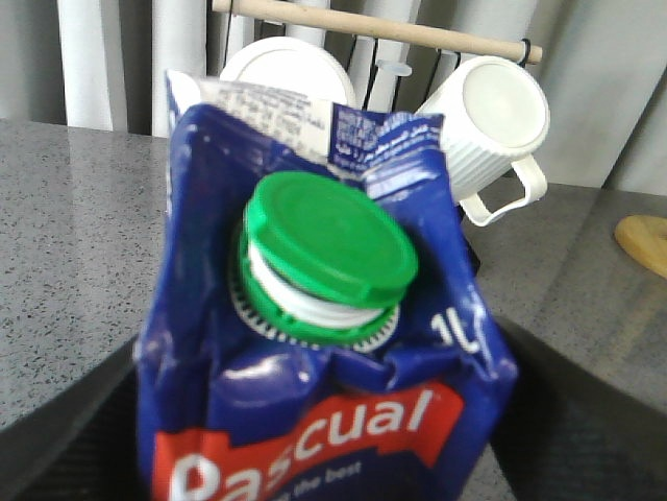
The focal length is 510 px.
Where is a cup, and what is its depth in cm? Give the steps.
Position in the image: (286, 63)
Edges: (236, 54), (348, 77)
Span in the image = sqrt((348 - 236)^2 + (77 - 54)^2) = 114 px
True span: about 6.7 cm
Distance = focal length * true span / span in the image = 510 * 6.7 / 114 = 30.0 cm
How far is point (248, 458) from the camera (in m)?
0.06
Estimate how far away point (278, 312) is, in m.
0.07
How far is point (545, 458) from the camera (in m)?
0.09
